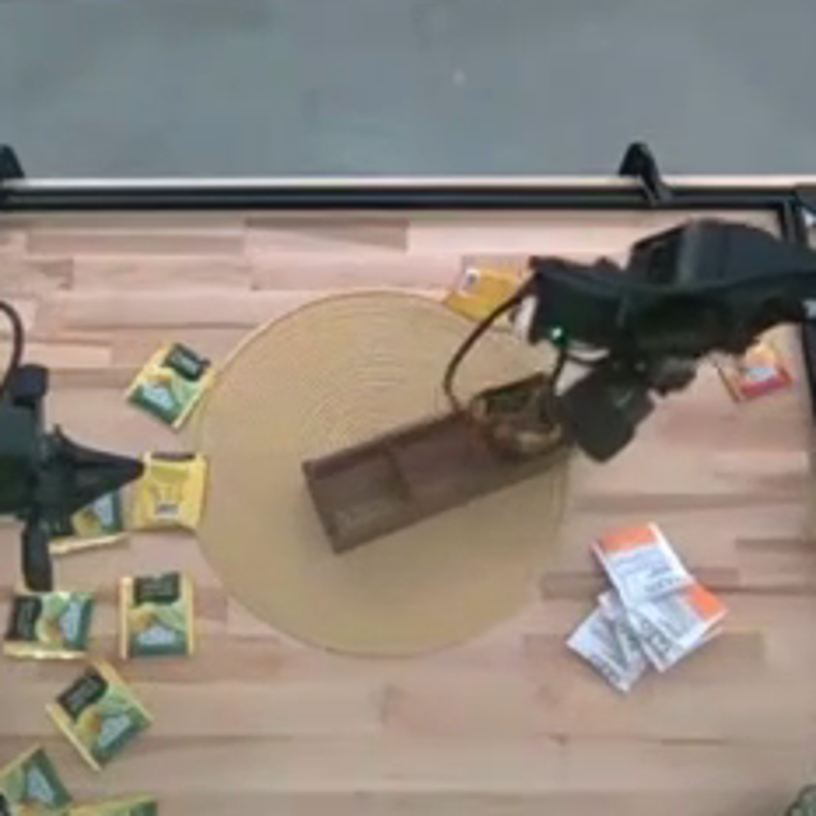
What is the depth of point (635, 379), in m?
0.89
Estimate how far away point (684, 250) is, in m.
0.73
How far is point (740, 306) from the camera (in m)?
0.70
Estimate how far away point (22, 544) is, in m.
0.85
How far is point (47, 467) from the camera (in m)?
0.92
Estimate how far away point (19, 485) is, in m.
0.87
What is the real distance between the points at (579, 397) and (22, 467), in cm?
43.5
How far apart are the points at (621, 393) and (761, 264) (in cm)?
20.4
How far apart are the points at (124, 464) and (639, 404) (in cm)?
42.3
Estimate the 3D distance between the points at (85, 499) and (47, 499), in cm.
4.6
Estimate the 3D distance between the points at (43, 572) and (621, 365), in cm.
48.0
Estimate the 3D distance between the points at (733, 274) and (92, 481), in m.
0.52
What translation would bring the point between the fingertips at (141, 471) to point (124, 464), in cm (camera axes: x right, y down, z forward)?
-1.3, -0.7, -0.8
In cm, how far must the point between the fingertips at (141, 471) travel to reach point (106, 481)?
3.3
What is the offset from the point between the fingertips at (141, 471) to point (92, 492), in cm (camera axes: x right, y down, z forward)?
-3.8, 1.6, -1.3
